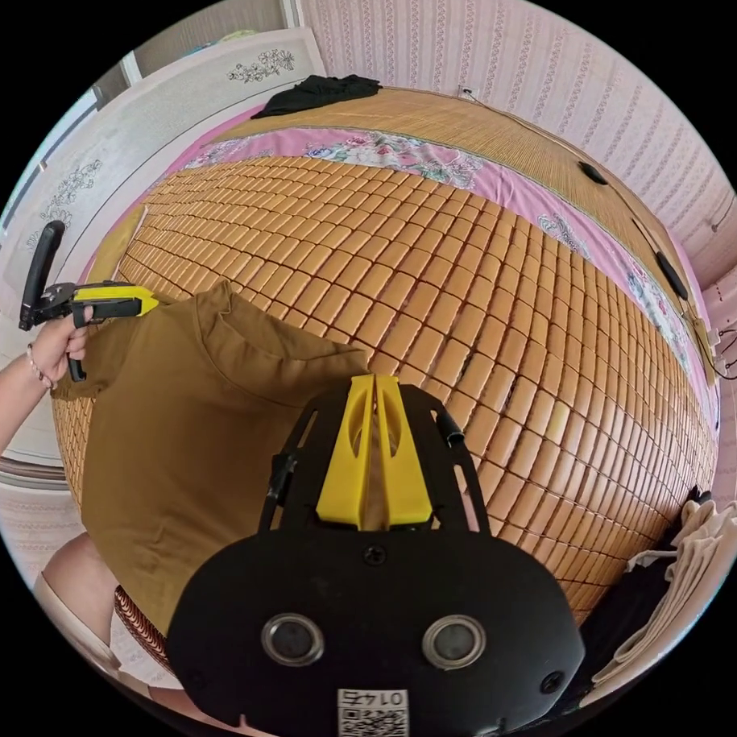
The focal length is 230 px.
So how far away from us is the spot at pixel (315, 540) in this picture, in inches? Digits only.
1.8
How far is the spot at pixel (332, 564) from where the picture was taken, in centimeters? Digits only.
4.0
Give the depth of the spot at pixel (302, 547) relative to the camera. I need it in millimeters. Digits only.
43
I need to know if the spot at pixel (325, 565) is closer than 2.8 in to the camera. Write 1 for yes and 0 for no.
1
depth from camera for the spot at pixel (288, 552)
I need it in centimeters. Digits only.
4.2
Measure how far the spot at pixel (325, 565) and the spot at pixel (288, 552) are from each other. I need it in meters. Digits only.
0.010
